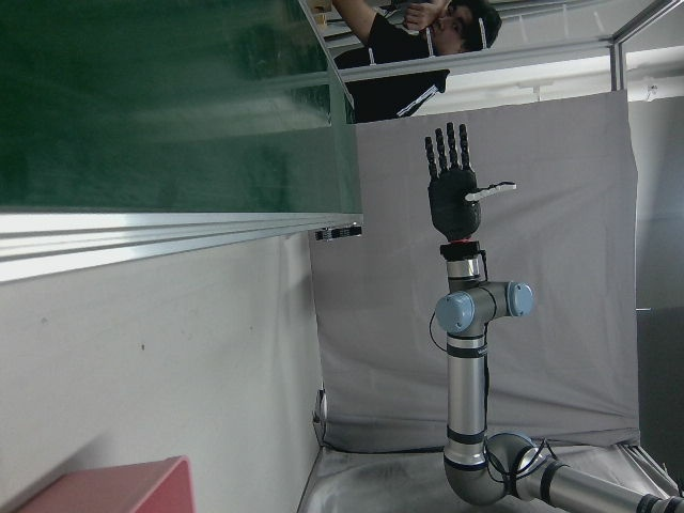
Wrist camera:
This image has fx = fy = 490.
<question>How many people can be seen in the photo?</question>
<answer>There is one person, near the top.</answer>
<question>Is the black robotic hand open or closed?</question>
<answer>The hand is open, with its fingers extended.</answer>
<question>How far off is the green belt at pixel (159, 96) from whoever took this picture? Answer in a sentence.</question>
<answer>That's 0.215 metres.</answer>
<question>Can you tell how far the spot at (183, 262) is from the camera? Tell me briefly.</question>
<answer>About 0.669 metres.</answer>
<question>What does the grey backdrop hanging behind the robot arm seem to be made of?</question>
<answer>Fabric</answer>
